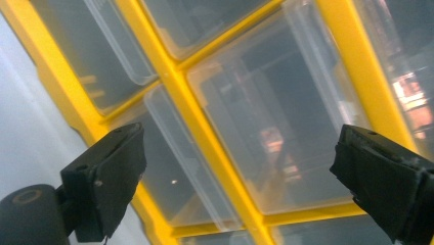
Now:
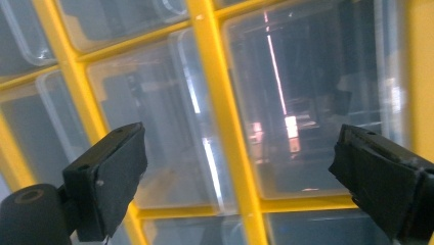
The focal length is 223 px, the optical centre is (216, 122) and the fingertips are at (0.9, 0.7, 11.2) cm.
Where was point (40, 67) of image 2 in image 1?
[144, 86]
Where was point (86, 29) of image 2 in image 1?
[175, 38]
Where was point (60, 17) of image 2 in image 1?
[155, 31]
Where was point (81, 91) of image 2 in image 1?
[185, 99]
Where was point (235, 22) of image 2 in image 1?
out of view
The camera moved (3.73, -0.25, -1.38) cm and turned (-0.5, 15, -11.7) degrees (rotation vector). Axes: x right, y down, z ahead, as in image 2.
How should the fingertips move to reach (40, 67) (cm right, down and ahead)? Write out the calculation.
Same point in image 1: (144, 86)
Lens distortion: small
Without the rotation = (144, 86) rotated by (0.5, -15, 11.7) degrees = (83, 57)
Parallax in x = 83 - 40 = 43 px
Pixels from centre = 83 - 216 = -133 px
Depth = (focal length * move right - pixels from centre * move ahead) / parallax = (223 * 3.73 - (-133) * (-1.38)) / 43 = (831.79 - 183.54) / 43 = 648.25 / 43 = 15.1 cm
Right of the camera ~ -12.1 cm
Down from the camera ~ -3.7 cm
From the fingertips = (right, down, depth) - fingertips = (-12.1, -3.7, 15.1) - (0.9, 0.7, 11.2) = (-13.0, -4.4, 3.9) cm
Between the fingers? no
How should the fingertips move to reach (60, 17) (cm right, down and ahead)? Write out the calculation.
Same point in image 1: (155, 31)
Lens distortion: small
Without the rotation = (155, 31) rotated by (0.5, -15, 11.7) degrees = (109, 1)
Parallax in x = 109 - 60 = 49 px
Pixels from centre = 109 - 216 = -107 px
Depth = (focal length * move right - pixels from centre * move ahead) / parallax = (223 * 3.73 - (-107) * (-1.38)) / 49 = (831.79 - 147.66) / 49 = 684.13 / 49 = 14.0 cm
Right of the camera = (x - centre x) * depth / focal length = (60 - 216) * 14.0 / 223 = -9.8 cm
Down from the camera = (y - centre y) * depth / focal length = (17 - 122) * 14.0 / 223 = -6.6 cm
From the fingertips = (right, down, depth) - fingertips = (-9.8, -6.6, 14.0) - (0.9, 0.7, 11.2) = (-10.7, -7.3, 2.8) cm
Between the fingers? no
